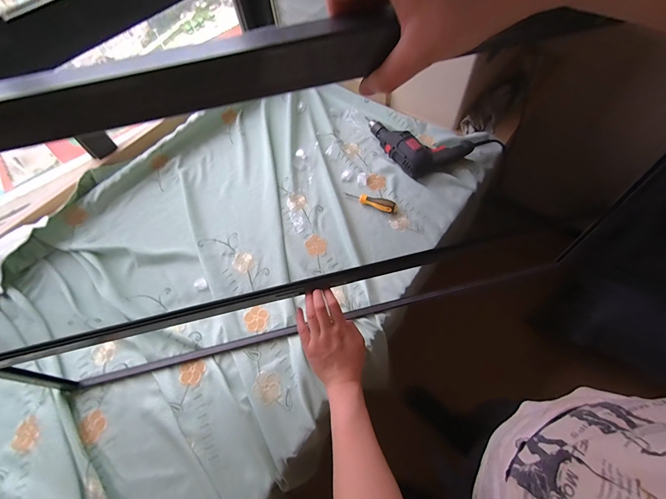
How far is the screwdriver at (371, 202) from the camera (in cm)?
83.3
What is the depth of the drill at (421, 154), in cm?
90.9
